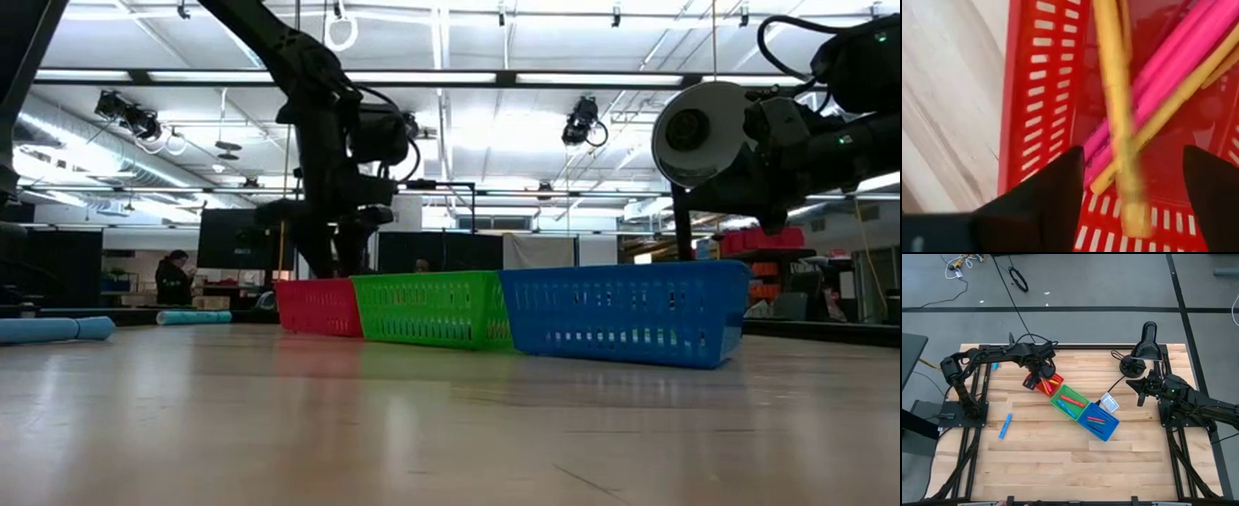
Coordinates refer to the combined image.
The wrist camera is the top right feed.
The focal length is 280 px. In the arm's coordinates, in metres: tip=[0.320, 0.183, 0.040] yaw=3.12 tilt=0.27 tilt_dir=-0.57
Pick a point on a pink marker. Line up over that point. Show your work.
Pink marker: at (1178, 56)
Spot straight below the gripper: (1147, 132)
Gap right in the image ≈ 0.014 m
Gap up in the image ≈ 0.039 m
Image right, in the arm's axes = (cos(yaw), sin(yaw)) = (cos(3.12), sin(3.12)) = (-1.000, 0.022)
Image up, in the arm's axes = (-sin(yaw), cos(yaw)) = (-0.022, -1.000)
Move = gap right · image right + gap up · image up = 0.014 · (-1.000, 0.022) + 0.039 · (-0.022, -1.000) = (-0.015, -0.039) m
New position = tip + move = (0.320, 0.183) + (-0.015, -0.039) = (0.305, 0.144) m
Length of the move = √((-0.015)² + (-0.039)²) = 0.042 m
Lined up to begin with (within 0.02 m)? 0.042 ≥ 0.02, so no
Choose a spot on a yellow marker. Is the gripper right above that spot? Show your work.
Yellow marker: at (1115, 91)
Spot straight below the gripper: (1147, 132)
Gap right in the image ≈ -0.014 m
Gap up in the image ≈ 0.023 m
Image right, in the arm's axes = (cos(yaw), sin(yaw)) = (cos(3.12), sin(3.12)) = (-1.000, 0.022)
Image up, in the arm's axes = (-sin(yaw), cos(yaw)) = (-0.022, -1.000)
Move = gap right · image right + gap up · image up = -0.014 · (-1.000, 0.022) + 0.023 · (-0.022, -1.000) = (0.013, -0.023) m
New position = tip + move = (0.320, 0.183) + (0.013, -0.023) = (0.333, 0.160) m
Length of the move = √(0.013² + (-0.023)²) = 0.026 m
Lined up (within 0.02 m)? 0.026 ≥ 0.02, so no
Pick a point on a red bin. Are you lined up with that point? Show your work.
Red bin: at (1036, 83)
Spot straight below the gripper: (1147, 132)
Gap right in the image ≈ -0.044 m
Gap up in the image ≈ 0.028 m
Image right, in the arm's axes = (cos(yaw), sin(yaw)) = (cos(3.12), sin(3.12)) = (-1.000, 0.022)
Image up, in the arm's axes = (-sin(yaw), cos(yaw)) = (-0.022, -1.000)
Move = gap right · image right + gap up · image up = -0.044 · (-1.000, 0.022) + 0.028 · (-0.022, -1.000) = (0.043, -0.029) m
New position = tip + move = (0.320, 0.183) + (0.043, -0.029) = (0.363, 0.154) m
Length of the move = √(0.043² + (-0.029)²) = 0.052 m
Lined up (within 0.02 m)? 0.052 ≥ 0.02, so no
